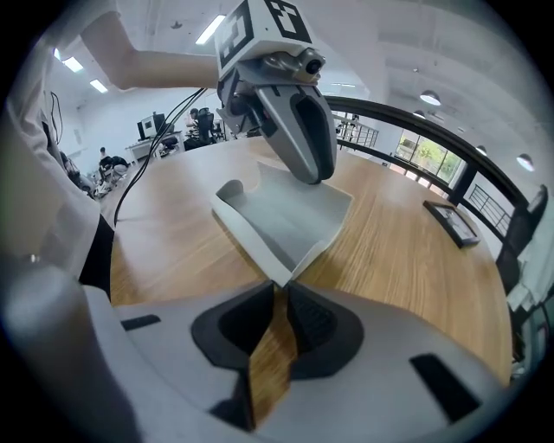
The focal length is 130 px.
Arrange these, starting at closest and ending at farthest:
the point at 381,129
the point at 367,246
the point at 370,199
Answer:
the point at 367,246, the point at 370,199, the point at 381,129

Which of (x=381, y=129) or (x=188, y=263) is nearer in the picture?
(x=188, y=263)

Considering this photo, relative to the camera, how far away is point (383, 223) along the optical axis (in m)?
0.18

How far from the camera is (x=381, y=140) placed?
4947mm

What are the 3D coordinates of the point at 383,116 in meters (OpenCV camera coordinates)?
(0.466, -0.468, 0.413)

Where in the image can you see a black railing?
[440,136]

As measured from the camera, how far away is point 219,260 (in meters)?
0.13

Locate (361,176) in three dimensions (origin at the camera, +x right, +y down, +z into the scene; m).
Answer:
(0.224, -0.116, 0.323)

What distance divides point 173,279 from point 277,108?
188 millimetres

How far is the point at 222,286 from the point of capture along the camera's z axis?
11.8cm

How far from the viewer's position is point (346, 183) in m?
0.28

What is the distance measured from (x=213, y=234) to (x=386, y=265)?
21.8 centimetres

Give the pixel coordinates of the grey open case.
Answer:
(286, 212)

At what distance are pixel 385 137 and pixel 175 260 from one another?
7.96 metres

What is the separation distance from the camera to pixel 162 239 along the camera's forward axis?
0.459 ft

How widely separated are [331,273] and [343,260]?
0.02 meters

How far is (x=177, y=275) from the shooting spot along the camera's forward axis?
0.359 ft

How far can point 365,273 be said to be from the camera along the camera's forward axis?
0.12m

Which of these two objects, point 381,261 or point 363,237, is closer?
point 381,261
